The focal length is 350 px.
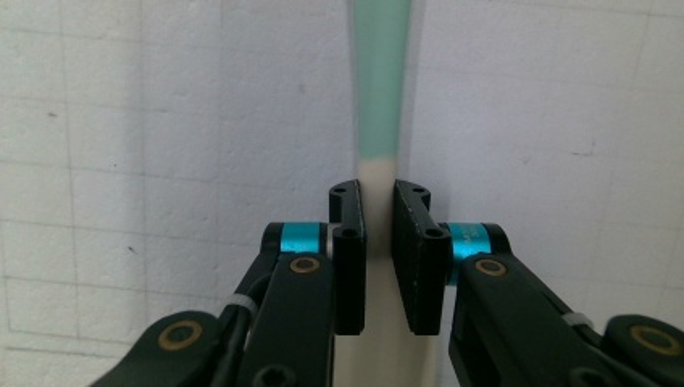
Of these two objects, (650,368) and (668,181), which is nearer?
(650,368)

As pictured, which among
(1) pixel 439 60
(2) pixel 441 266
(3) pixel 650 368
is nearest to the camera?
(3) pixel 650 368

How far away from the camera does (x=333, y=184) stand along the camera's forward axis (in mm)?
105

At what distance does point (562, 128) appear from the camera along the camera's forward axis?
104 mm

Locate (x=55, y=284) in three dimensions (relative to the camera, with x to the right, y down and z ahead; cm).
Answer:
(-9.8, 3.1, 11.8)

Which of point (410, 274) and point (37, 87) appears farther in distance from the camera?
point (37, 87)

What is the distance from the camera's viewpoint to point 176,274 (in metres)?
0.116

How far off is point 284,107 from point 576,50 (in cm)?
8.6

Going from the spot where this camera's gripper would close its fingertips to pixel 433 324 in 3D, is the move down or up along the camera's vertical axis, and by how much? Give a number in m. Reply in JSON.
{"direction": "down", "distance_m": 0.021}

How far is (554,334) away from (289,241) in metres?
0.050

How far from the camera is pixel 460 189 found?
0.355 ft

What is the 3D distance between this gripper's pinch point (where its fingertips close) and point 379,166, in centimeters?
2.5

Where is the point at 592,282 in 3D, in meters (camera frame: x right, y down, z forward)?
(0.082, 0.029, 0.113)

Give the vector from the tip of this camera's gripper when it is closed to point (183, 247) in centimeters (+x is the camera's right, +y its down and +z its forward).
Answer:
(-6.2, 1.1, 0.1)

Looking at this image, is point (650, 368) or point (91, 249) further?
point (91, 249)

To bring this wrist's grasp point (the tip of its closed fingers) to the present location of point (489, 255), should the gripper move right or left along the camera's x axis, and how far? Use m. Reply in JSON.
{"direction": "right", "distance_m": 0.020}

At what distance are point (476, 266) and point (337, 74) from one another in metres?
0.066

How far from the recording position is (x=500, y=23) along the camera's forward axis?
9.9 cm

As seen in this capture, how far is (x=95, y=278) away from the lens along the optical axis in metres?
0.117

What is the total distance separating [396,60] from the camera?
0.091 m

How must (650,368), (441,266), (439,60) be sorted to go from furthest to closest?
1. (439,60)
2. (441,266)
3. (650,368)

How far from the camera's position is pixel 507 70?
3.98 inches

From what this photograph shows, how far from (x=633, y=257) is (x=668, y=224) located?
0.014 m

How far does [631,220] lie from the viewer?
109mm

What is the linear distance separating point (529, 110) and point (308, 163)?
2.67 inches

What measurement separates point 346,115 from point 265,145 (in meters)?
0.026

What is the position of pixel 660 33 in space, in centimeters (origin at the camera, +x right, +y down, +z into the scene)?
(9.0, -4.5, 9.8)
